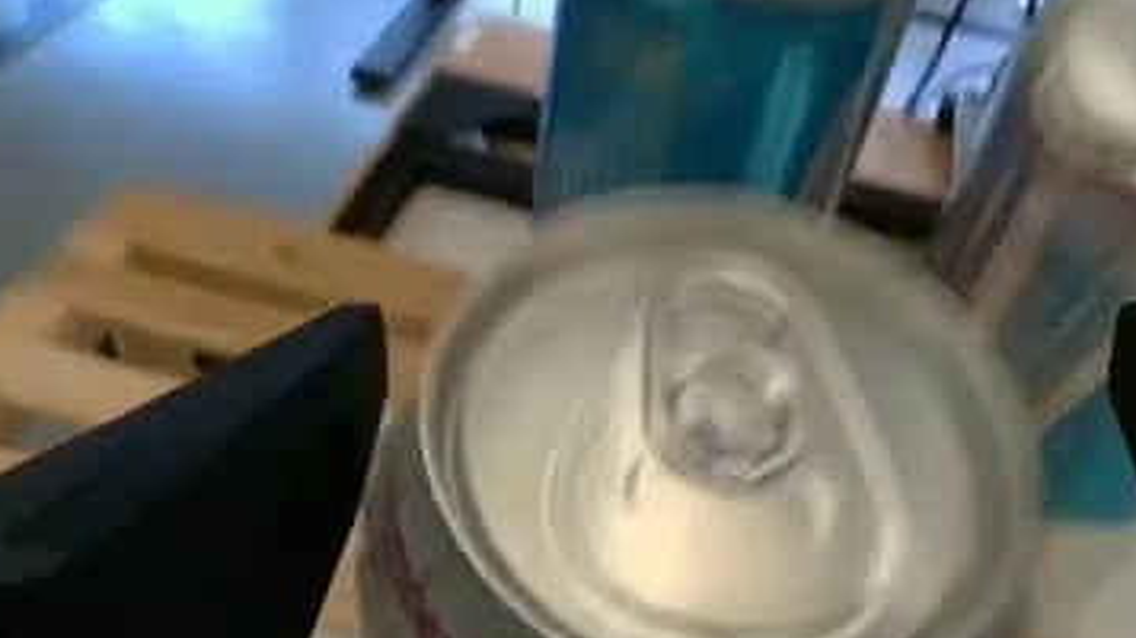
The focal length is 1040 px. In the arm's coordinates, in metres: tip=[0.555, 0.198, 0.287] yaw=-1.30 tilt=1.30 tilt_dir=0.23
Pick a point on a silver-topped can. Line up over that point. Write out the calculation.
Silver-topped can: pixel (716, 435)
Where the gripper would land: (739, 347)
Error right in the picture ≈ -0.004 m
Error up in the picture ≈ -0.020 m
Picture right, in the arm's axes = (cos(yaw), sin(yaw)) = (cos(-1.30), sin(-1.30)) = (0.267, -0.964)
Picture up, in the arm's axes = (-sin(yaw), cos(yaw)) = (0.964, 0.267)
Move = error right · picture right + error up · picture up = -0.004 · (0.267, -0.964) + (-0.020) · (0.964, 0.267) = (-0.020, -0.001) m
Target = tip + move = (0.555, 0.198) + (-0.020, -0.001) = (0.535, 0.197) m
Length of the move = √((-0.020)² + (-0.001)²) = 0.02002 m
Lined up already (within 0.02 m)? 0.02002 ≥ 0.02, so no
